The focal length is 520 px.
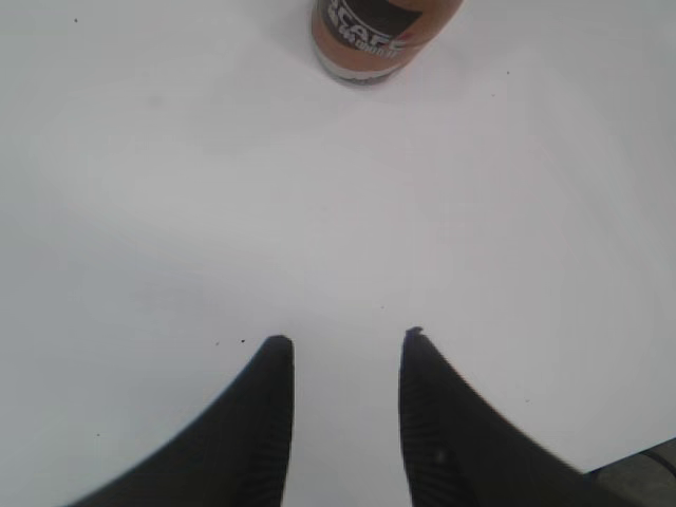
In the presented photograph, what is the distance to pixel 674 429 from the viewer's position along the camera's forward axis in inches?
12.54

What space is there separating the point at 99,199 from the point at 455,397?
0.215m

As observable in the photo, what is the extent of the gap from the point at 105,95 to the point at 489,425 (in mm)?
238

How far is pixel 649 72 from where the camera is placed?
31.6 centimetres

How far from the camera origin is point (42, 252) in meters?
0.245

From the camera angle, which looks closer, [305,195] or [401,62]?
[401,62]

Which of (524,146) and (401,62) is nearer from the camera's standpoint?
(401,62)

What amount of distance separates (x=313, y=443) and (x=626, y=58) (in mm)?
285

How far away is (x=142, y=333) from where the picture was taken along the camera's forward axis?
0.254m

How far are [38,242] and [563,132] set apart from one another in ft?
0.930

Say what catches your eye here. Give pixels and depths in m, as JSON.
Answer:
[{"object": "coffee", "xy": [386, 36], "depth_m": 0.214}]

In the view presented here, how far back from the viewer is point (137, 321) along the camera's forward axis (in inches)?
9.98

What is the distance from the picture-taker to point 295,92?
271 mm

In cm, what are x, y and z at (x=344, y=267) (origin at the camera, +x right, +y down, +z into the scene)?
(0.3, 1.7, 27.5)

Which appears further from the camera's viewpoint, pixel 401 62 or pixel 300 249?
pixel 300 249

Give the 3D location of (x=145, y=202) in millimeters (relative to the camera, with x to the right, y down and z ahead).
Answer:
(-94, -17, 255)

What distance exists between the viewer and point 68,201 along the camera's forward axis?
0.247m

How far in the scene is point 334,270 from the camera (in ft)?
0.900
